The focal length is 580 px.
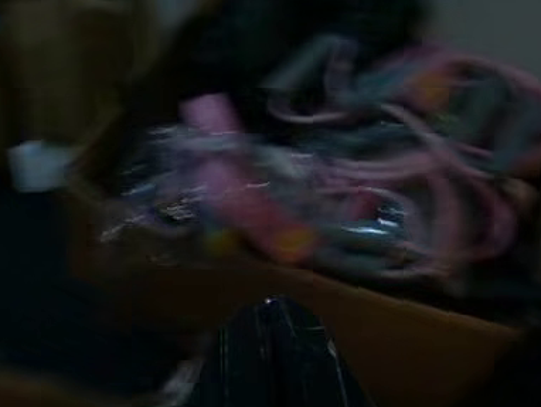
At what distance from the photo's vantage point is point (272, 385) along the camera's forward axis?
75 millimetres

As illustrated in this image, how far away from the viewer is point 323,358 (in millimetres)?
80

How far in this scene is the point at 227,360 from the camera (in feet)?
0.263

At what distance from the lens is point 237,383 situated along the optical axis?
0.248ft
